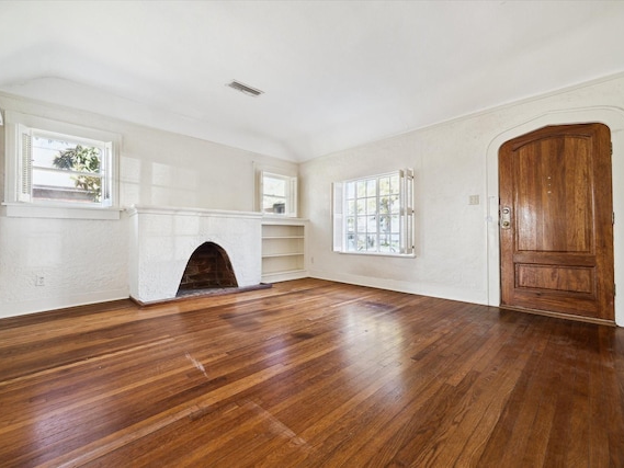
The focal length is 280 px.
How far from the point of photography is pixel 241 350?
2.19 m

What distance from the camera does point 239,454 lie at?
115cm

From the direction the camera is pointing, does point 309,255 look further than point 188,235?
Yes

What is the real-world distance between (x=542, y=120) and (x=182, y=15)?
388 cm

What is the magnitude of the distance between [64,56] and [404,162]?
440 cm

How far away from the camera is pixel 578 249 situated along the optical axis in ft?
10.1

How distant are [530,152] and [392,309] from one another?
8.05ft

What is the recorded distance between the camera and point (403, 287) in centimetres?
442

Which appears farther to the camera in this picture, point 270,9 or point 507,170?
point 507,170

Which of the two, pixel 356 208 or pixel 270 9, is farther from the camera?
pixel 356 208

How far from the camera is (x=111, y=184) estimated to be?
12.2 feet

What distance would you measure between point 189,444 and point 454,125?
4.41m

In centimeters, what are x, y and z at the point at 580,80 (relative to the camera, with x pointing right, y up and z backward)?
(283, 162, -304)

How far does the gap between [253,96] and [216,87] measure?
51cm

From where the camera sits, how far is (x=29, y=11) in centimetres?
222

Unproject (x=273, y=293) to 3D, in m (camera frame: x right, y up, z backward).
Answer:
(-0.61, -0.92, -4.35)

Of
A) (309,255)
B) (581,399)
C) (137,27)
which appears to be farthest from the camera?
(309,255)

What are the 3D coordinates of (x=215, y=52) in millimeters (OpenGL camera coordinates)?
(-1000, 1875, -2858)

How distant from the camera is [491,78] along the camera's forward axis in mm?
3317

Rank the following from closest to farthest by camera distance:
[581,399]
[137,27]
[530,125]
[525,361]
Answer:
[581,399] → [525,361] → [137,27] → [530,125]

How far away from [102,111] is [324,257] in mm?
4172

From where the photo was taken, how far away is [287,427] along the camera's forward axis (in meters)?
1.32

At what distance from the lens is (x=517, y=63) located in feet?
10.1
